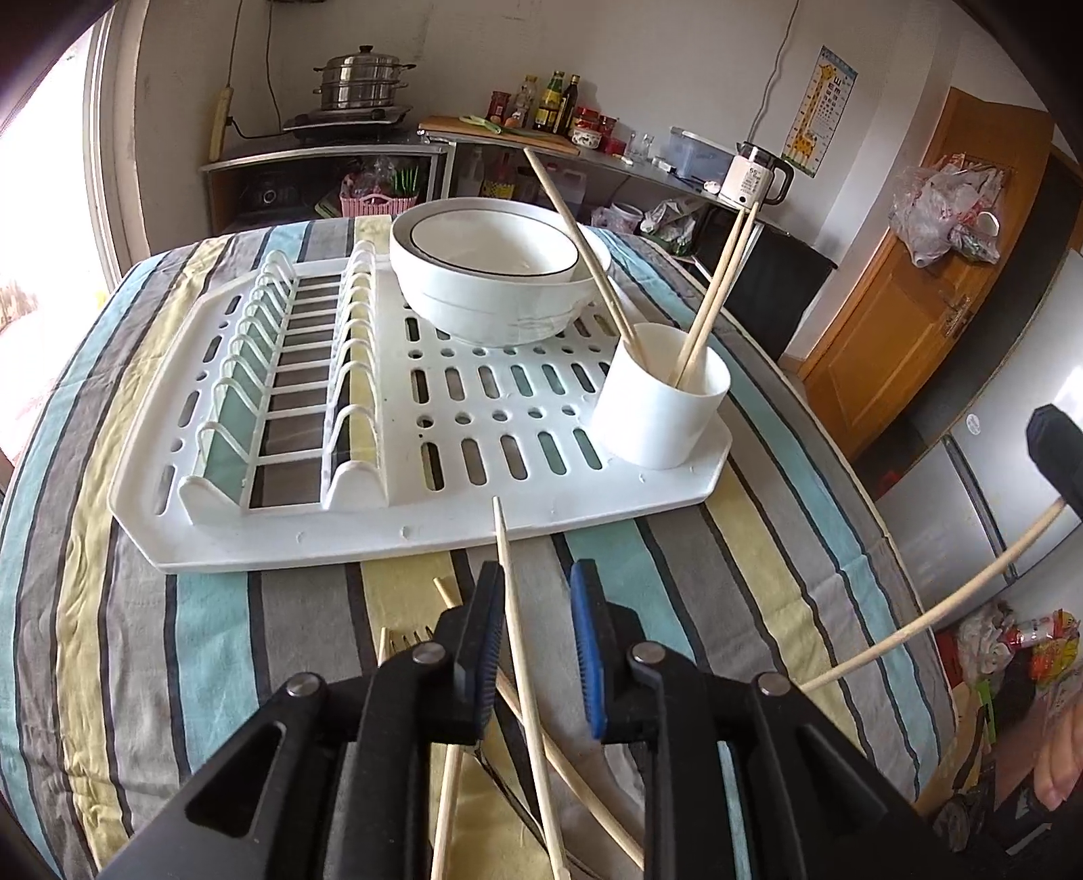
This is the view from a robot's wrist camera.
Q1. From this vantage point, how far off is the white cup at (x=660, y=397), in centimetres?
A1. About 20.2 centimetres

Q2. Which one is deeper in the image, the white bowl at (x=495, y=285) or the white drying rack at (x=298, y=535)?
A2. The white bowl

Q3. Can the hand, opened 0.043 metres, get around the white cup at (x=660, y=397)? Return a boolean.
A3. False

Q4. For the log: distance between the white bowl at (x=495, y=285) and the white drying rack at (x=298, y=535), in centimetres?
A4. About 16.4 centimetres

